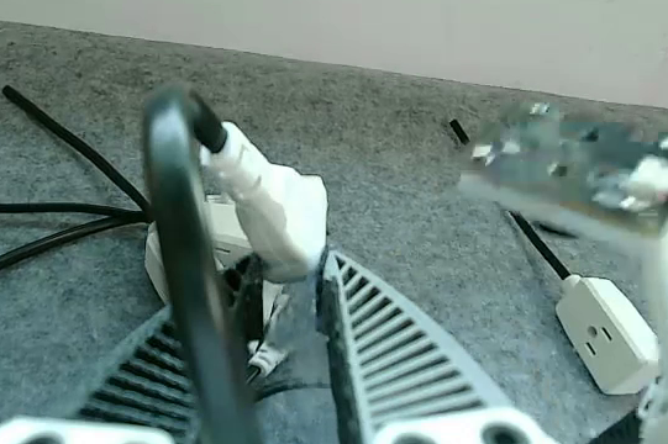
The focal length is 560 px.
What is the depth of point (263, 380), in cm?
21.8
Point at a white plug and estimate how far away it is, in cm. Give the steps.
Pixel: (611, 336)
Endpoints: (577, 350), (639, 312)
Span in pixels = √((639 − 577)² + (350 − 312)²) = 73 px
Physical span ≈ 3.2 cm
Distance = focal length × physical span / span in pixels = 560 × 3.2 / 73 = 24.5 cm
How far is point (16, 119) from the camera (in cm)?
29.1
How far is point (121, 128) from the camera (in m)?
0.304
